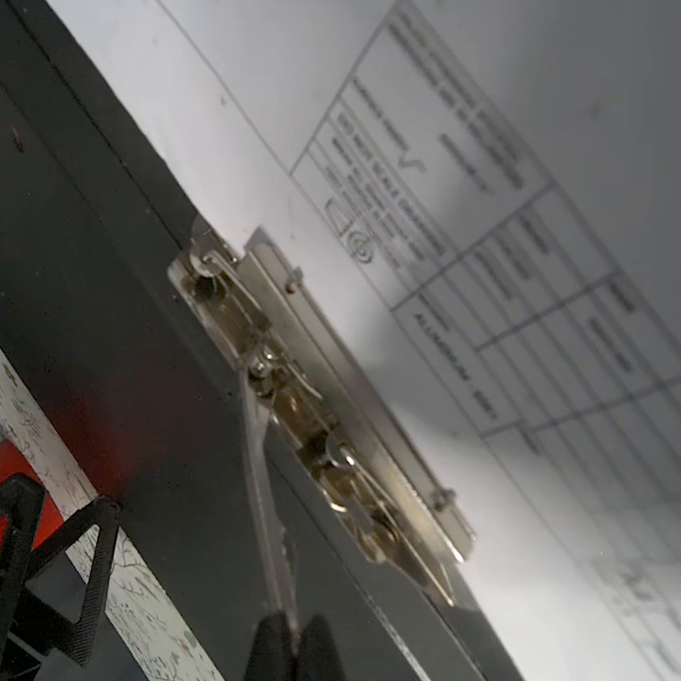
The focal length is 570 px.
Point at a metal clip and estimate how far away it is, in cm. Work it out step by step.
Pixel: (246, 294)
Edge pixels: (197, 223), (463, 606)
Size in the image = √((463 - 197)² + (606 - 223)²) = 466 px
Real size ≈ 9.4 cm
Depth = focal length · real size / size in the image = 570 · 9.4 / 466 = 11.5 cm
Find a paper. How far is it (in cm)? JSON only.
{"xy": [674, 137], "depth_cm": 5.5}
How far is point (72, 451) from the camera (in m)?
0.339
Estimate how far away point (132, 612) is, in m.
0.479
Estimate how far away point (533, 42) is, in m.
0.060
